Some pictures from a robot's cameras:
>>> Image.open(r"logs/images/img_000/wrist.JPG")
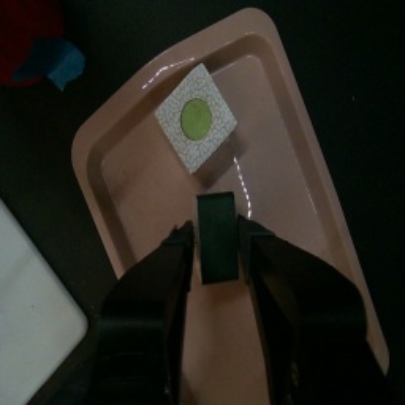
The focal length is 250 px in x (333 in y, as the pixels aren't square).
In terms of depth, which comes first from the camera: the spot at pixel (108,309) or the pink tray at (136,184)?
The nearer one is the spot at pixel (108,309).
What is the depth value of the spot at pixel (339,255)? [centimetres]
Approximately 16.9 cm.
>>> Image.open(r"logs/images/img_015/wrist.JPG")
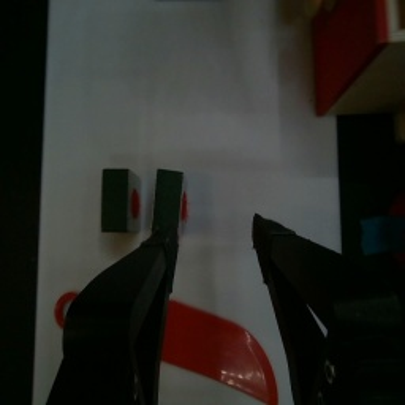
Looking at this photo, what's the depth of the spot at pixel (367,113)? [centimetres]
About 22.6 cm.
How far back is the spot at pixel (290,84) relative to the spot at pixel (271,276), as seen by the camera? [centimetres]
The spot at pixel (290,84) is farther by 10.9 cm.
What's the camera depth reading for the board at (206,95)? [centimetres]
23.1 cm or so.
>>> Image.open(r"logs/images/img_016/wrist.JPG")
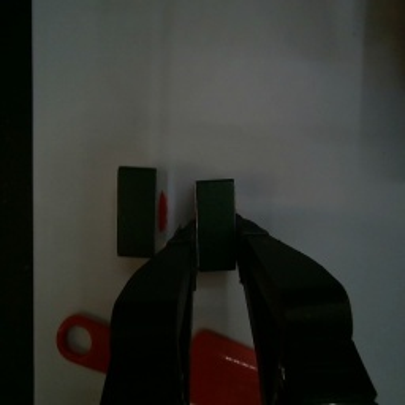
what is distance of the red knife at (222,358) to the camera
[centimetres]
Roughly 16.7 cm.
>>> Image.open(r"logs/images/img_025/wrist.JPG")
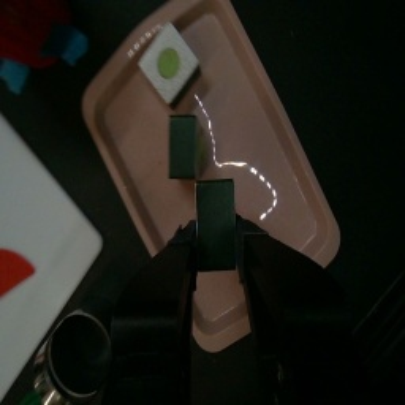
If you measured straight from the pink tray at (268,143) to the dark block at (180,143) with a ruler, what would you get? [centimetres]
Around 8.3 cm.
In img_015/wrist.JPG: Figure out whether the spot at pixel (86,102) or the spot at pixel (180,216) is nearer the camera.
The nearer one is the spot at pixel (180,216).
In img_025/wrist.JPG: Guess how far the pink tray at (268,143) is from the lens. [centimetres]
The depth is 22.0 cm.
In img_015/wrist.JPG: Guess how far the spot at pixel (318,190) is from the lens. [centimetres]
Its depth is about 22.3 cm.
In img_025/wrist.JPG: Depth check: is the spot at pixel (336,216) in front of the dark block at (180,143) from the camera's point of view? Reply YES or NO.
NO.
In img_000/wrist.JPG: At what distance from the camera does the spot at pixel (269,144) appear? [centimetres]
I'd say 16.7 cm.
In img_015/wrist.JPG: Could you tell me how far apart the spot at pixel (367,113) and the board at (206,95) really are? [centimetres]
It comes to 15.0 cm.
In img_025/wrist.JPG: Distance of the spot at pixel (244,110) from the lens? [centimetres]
About 22.0 cm from the camera.
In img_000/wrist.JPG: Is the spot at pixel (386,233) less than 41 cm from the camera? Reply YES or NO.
YES.
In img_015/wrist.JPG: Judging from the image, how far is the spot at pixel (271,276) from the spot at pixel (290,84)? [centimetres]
Around 16.3 cm.
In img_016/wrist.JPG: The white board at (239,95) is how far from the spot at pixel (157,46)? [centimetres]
Straight line: 5.9 cm.
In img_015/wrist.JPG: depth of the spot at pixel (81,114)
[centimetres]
The depth is 23.1 cm.
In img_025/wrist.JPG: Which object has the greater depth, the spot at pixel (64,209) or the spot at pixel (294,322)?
My answer is the spot at pixel (64,209).
